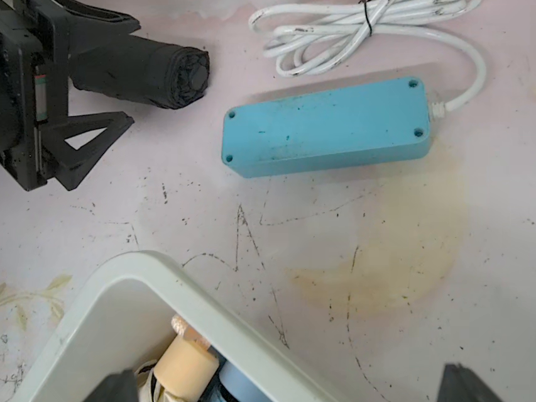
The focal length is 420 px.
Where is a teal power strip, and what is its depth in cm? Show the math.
Pixel: (357, 125)
Edge pixels: (222, 141), (429, 115)
Apparent size = √((429 - 222)² + (141 - 115)²) = 209 px
True size ≈ 15.9 cm
Depth = focal length · true size / apparent size = 420 · 15.9 / 209 = 32.0 cm
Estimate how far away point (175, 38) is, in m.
0.447
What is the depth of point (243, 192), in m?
0.356
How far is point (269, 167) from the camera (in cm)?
33.2
